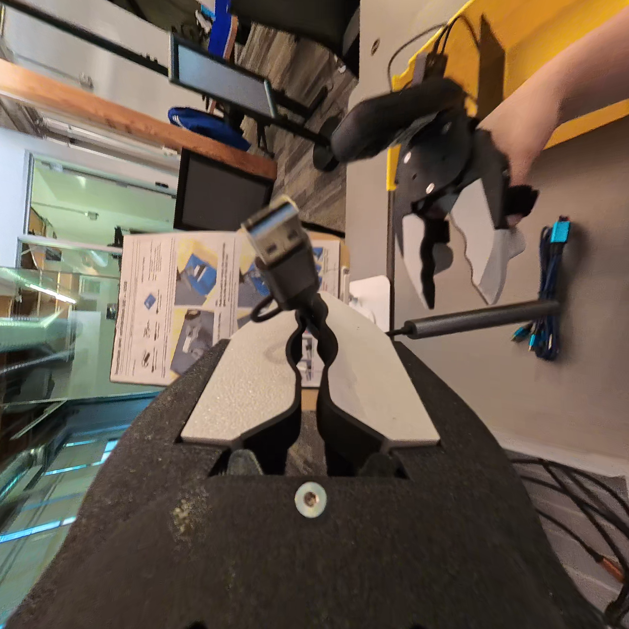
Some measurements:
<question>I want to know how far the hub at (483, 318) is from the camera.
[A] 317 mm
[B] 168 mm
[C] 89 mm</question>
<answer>[B]</answer>
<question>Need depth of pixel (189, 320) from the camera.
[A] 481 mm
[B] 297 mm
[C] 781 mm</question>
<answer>[A]</answer>
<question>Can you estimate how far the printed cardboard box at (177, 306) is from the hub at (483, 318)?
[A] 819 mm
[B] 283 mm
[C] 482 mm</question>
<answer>[C]</answer>
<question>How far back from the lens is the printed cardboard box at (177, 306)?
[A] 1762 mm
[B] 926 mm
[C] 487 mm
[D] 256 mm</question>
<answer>[C]</answer>
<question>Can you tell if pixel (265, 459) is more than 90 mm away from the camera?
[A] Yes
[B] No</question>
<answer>[B]</answer>
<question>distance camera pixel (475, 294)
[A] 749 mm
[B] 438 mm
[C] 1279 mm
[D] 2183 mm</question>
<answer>[B]</answer>
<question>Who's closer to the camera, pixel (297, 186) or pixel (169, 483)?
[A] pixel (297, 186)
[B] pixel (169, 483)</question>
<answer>[B]</answer>
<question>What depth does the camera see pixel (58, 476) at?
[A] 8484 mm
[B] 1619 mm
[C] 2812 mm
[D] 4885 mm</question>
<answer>[D]</answer>
